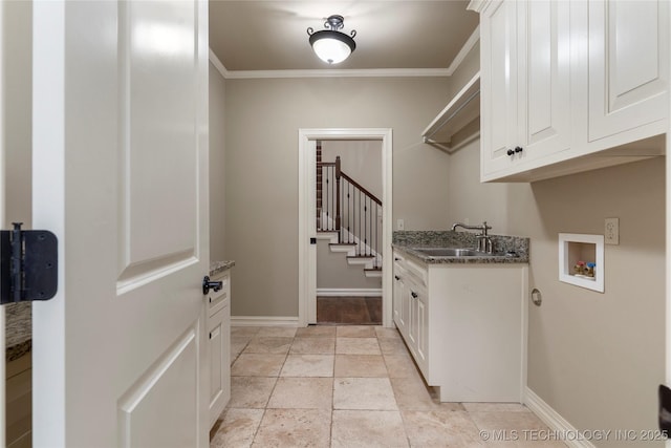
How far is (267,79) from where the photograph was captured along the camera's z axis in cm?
332

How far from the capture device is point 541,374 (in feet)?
5.83

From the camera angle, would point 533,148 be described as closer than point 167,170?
No

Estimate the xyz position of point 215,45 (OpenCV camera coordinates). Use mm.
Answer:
(-1103, -1637, 2809)

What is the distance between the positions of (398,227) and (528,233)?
1.48 metres

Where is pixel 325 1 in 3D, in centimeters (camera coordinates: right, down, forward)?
(-7, -163, 224)

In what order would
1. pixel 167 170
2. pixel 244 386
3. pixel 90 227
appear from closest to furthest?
1. pixel 90 227
2. pixel 167 170
3. pixel 244 386

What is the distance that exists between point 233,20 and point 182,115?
2.09 meters

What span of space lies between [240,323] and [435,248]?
7.26ft

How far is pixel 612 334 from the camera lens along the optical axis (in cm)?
133

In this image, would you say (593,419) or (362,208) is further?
(362,208)

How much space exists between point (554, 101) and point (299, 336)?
8.99 feet

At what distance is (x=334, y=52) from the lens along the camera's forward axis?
248cm

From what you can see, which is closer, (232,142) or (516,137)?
(516,137)

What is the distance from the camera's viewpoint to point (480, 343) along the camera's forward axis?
6.29ft

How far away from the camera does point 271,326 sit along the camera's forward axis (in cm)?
333

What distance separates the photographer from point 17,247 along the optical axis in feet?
1.39

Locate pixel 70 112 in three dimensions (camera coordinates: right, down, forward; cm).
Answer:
(-40, -17, 46)

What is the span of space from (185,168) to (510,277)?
6.29 feet

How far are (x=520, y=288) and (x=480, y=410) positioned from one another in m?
0.78

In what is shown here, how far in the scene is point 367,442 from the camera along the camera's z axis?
1.57 meters

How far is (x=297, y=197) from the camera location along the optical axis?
132 inches

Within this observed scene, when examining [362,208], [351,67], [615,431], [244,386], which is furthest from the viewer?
[362,208]
